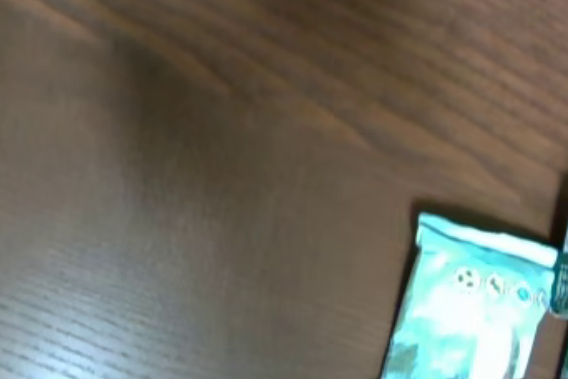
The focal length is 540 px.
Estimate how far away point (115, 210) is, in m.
0.250
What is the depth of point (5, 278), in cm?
24.5
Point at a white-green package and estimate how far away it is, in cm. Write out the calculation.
Pixel: (480, 285)
Edges: (390, 341), (522, 373)
Span in pixels = √((522 − 390)² + (373 − 341)²) = 136 px
Physical span ≈ 6.1 cm
Distance = focal length × physical span ÷ span in pixels = 540 × 6.1 ÷ 136 = 24.2 cm
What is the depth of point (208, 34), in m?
0.251
